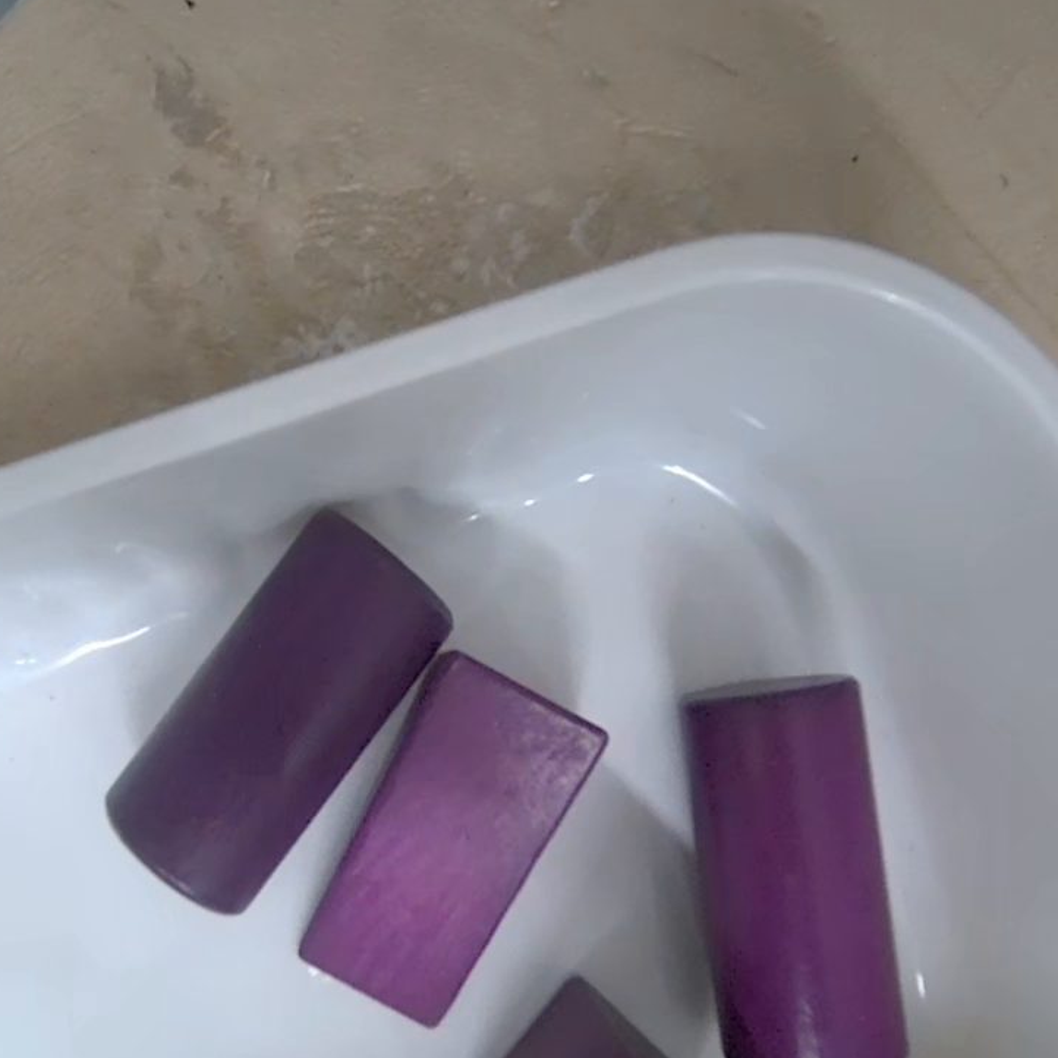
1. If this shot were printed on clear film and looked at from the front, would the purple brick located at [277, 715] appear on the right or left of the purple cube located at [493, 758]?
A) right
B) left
B)
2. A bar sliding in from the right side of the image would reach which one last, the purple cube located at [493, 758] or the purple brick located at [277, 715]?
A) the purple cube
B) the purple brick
B)
